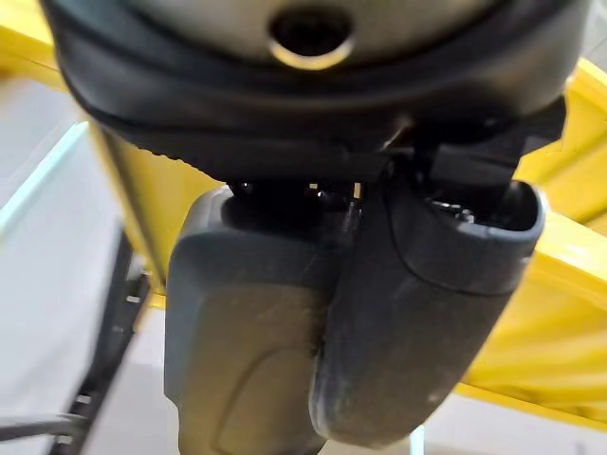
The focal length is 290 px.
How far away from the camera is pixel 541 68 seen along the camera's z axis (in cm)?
5.2

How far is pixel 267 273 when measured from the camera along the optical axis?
0.09m

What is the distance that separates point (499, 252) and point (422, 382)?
44mm

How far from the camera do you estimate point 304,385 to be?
106 mm

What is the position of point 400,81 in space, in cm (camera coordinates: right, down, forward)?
(1.5, -2.9, 5.3)

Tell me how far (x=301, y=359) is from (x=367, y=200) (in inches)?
2.37

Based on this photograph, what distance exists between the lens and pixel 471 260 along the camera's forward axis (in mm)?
66

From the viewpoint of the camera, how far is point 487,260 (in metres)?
0.07

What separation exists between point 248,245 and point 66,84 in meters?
0.05

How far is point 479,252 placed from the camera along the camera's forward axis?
0.215 feet

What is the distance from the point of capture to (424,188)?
0.07 metres

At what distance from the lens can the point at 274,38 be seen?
0.166 ft

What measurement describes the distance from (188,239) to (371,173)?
5.7 cm

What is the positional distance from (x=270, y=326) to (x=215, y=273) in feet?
0.08

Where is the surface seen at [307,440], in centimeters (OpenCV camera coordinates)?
(-0.4, 8.2, 11.7)

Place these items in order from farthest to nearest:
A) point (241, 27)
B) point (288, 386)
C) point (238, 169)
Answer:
point (288, 386), point (238, 169), point (241, 27)

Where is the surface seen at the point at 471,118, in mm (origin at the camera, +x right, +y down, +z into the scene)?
(31, -24, 57)

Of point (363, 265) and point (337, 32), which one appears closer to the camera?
point (337, 32)

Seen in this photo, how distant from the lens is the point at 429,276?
6.9cm

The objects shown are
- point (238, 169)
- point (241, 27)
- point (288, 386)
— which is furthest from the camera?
point (288, 386)

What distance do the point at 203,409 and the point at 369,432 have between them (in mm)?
63

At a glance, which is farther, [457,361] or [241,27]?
[457,361]
